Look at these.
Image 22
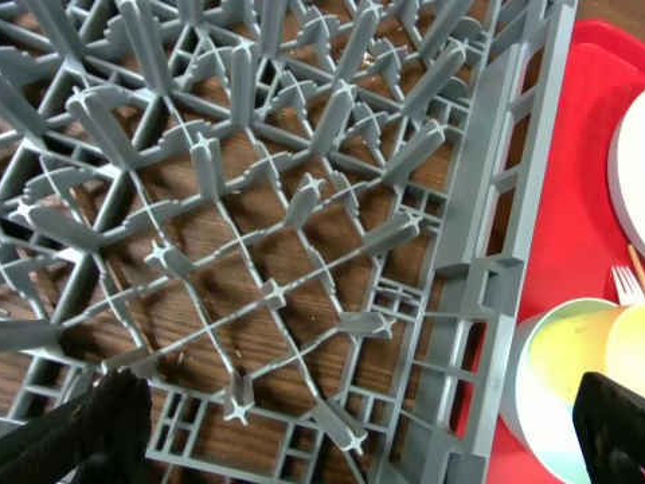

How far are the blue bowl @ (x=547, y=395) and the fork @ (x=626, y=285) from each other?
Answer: The direct distance between the blue bowl @ (x=547, y=395) and the fork @ (x=626, y=285) works out to 13.0 cm.
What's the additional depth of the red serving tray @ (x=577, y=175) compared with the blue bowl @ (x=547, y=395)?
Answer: The red serving tray @ (x=577, y=175) is more remote from the camera than the blue bowl @ (x=547, y=395) by 7.1 cm.
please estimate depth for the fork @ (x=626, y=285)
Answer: From where the picture was taken, the fork @ (x=626, y=285) is about 32.7 cm away.
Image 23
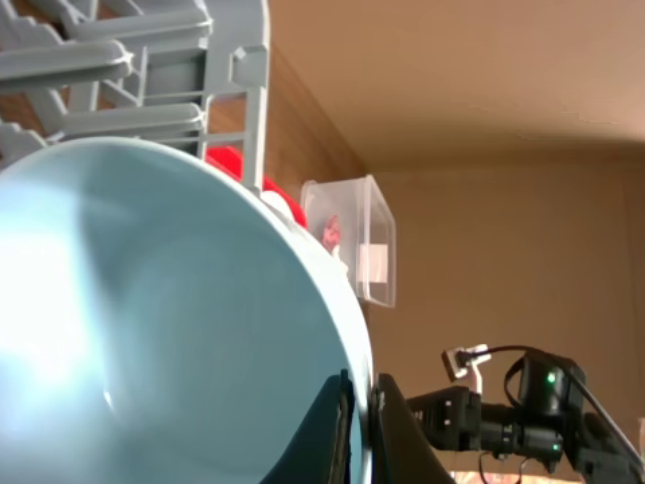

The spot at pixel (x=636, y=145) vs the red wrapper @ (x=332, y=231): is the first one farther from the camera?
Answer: Yes
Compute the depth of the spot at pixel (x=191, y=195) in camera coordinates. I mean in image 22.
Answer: The distance from the camera to the spot at pixel (x=191, y=195) comes out to 28.6 cm.
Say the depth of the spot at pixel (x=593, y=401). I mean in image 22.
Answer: From where the picture was taken, the spot at pixel (x=593, y=401) is about 8.3 cm away.
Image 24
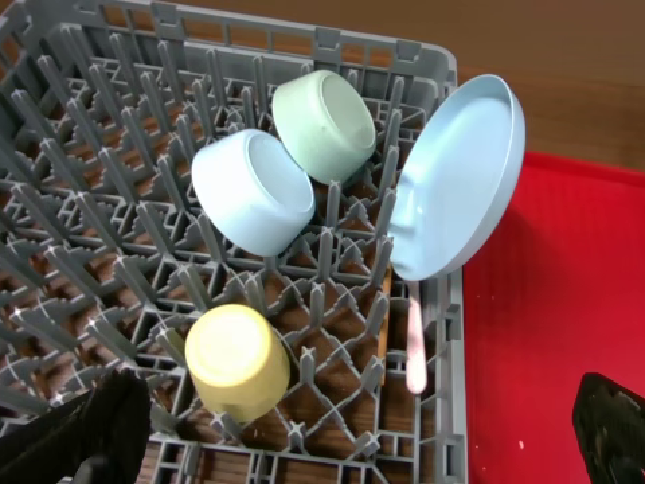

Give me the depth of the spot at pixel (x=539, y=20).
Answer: The spot at pixel (x=539, y=20) is at a depth of 56.8 cm.
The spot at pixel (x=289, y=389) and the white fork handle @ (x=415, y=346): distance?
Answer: Taking depth into account, the spot at pixel (x=289, y=389) and the white fork handle @ (x=415, y=346) are 11.7 cm apart.
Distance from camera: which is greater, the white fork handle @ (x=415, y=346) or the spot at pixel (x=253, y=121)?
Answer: Ranking the white fork handle @ (x=415, y=346) and the spot at pixel (x=253, y=121) by depth, the farther comes out as the spot at pixel (x=253, y=121).
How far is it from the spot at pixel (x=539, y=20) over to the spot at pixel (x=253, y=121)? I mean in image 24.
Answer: The Euclidean distance from the spot at pixel (x=539, y=20) to the spot at pixel (x=253, y=121) measures 41.3 cm.
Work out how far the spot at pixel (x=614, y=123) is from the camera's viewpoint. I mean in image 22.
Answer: The distance from the camera to the spot at pixel (x=614, y=123) is 35.8 cm.
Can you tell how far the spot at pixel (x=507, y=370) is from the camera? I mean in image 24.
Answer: Looking through the camera, the spot at pixel (x=507, y=370) is about 40.5 cm away.
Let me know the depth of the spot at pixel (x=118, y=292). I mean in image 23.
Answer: The camera sees the spot at pixel (x=118, y=292) at a depth of 13.1 cm.
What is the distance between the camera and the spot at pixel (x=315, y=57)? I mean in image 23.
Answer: From where the picture was taken, the spot at pixel (x=315, y=57) is about 61.9 cm away.
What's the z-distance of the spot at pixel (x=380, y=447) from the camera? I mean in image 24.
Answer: The spot at pixel (x=380, y=447) lies at roughly 36.3 cm from the camera.
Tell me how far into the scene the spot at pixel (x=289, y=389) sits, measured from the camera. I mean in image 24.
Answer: The distance from the camera to the spot at pixel (x=289, y=389) is 38.1 cm.
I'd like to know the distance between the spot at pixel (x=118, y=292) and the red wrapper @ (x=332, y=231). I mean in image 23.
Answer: The distance from the spot at pixel (x=118, y=292) to the red wrapper @ (x=332, y=231) is 49.9 cm.
